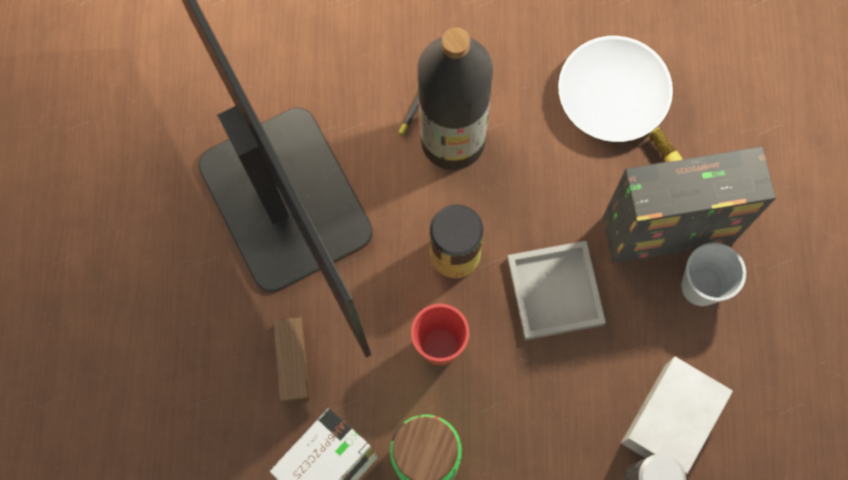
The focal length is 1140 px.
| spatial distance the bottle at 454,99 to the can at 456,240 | 0.2 m. |
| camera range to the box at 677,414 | 1.4 m. |
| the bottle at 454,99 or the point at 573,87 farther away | The point at 573,87. |
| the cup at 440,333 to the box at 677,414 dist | 0.3 m. |
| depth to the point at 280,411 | 1.5 m. |
